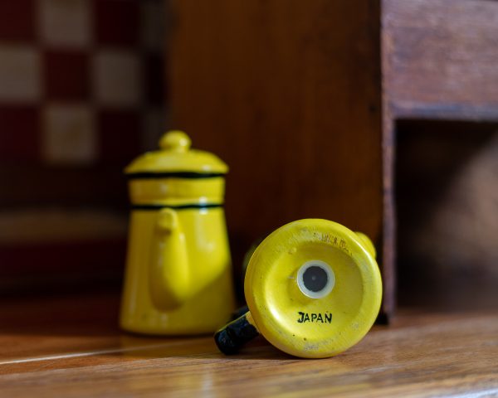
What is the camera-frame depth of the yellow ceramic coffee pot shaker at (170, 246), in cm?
28.7
